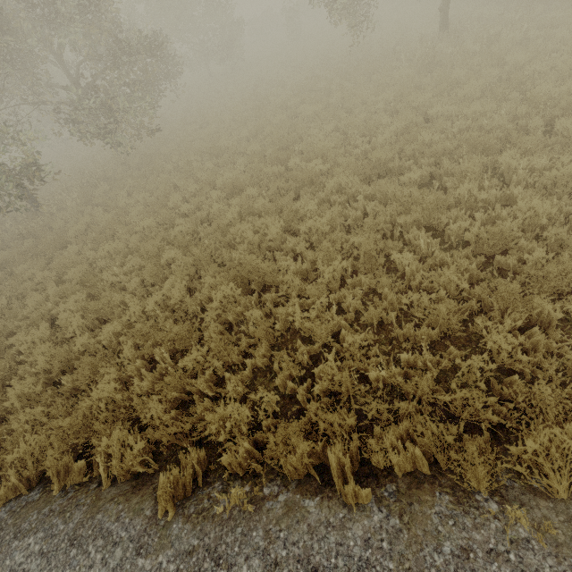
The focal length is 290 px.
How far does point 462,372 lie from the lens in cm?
387

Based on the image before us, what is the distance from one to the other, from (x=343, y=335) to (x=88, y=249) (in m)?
9.69

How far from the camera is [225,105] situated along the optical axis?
707 inches

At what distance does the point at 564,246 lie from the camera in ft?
15.3

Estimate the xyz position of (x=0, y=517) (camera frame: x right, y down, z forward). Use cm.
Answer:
(-403, 328, 404)

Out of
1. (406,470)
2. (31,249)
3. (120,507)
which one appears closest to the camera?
(406,470)

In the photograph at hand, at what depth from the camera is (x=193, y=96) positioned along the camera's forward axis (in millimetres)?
22422

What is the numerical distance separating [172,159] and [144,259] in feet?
24.0

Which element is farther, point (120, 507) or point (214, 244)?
point (214, 244)

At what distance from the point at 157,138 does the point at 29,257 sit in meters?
9.72

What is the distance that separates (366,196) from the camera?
7012 mm

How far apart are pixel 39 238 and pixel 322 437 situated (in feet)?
45.0

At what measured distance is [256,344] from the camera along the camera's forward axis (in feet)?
17.3

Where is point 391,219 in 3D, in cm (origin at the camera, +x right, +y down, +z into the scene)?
(230, -146, 628)

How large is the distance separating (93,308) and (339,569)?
6.83m

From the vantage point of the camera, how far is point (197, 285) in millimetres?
6645

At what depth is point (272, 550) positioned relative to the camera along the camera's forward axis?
2844 mm

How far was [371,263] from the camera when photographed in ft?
18.0

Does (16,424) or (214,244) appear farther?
(214,244)

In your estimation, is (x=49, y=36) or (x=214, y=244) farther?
(x=49, y=36)

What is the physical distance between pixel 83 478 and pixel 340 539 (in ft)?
12.9

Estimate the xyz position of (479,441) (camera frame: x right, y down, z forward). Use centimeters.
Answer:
(210, 169, 311)

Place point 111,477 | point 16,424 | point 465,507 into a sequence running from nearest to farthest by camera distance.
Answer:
point 465,507
point 111,477
point 16,424
